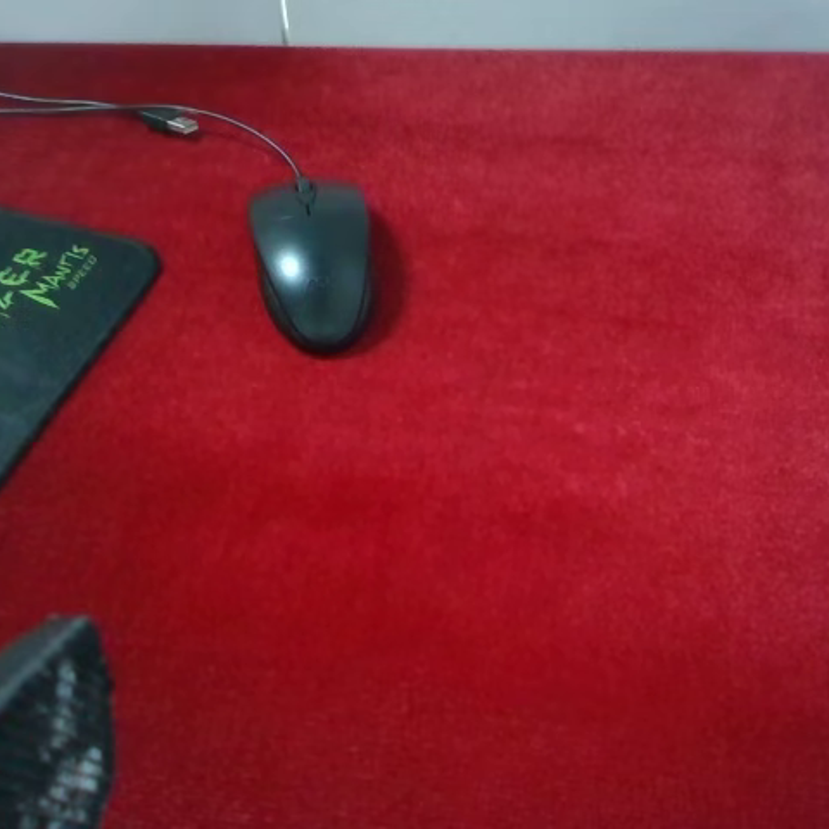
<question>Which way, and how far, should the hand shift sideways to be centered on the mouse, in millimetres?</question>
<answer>From here, 65 millimeters left.</answer>
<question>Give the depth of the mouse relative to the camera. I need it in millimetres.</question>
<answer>I'd estimate 475 millimeters.</answer>
